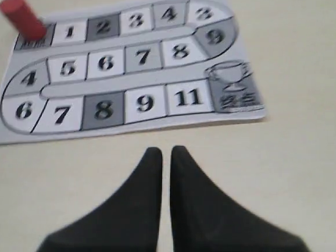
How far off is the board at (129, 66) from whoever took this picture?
34.1 cm
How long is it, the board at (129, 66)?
29.5 cm
